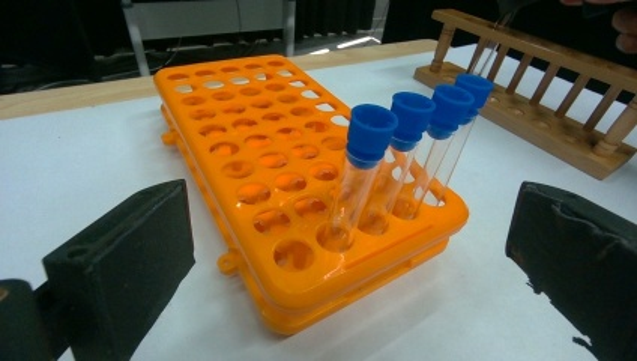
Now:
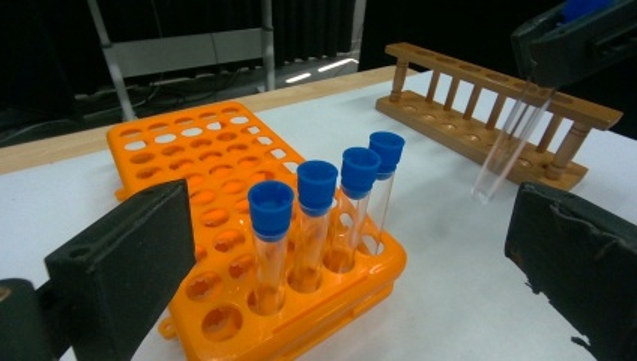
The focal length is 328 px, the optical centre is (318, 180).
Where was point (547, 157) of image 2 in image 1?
[595, 134]
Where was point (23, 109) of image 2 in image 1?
[42, 65]
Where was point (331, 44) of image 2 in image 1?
[352, 20]
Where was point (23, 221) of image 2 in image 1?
[71, 158]
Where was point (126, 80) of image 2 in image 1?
[145, 43]
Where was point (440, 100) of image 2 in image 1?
[483, 72]
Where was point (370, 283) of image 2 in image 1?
[434, 232]
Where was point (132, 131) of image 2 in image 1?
[180, 76]
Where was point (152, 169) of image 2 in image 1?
[204, 111]
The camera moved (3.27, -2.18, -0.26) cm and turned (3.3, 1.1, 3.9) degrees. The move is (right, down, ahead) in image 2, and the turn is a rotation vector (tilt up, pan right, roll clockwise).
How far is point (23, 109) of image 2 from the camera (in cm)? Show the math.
Match in image 1: (42, 65)
Lens distortion: small
Without the rotation = (42, 65) rotated by (-3.3, -1.1, -3.9) degrees = (29, 103)
Parallax in x = 29 − 23 = 6 px, too small to triangulate
Estimated depth ≈ 144.6 cm
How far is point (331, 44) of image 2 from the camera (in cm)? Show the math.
Match in image 1: (352, 20)
Lens distortion: small
Without the rotation = (352, 20) rotated by (-3.3, -1.1, -3.9) degrees = (335, 41)
Parallax in x = 335 − 331 = 4 px, too small to triangulate
Estimated depth ≈ 251.0 cm
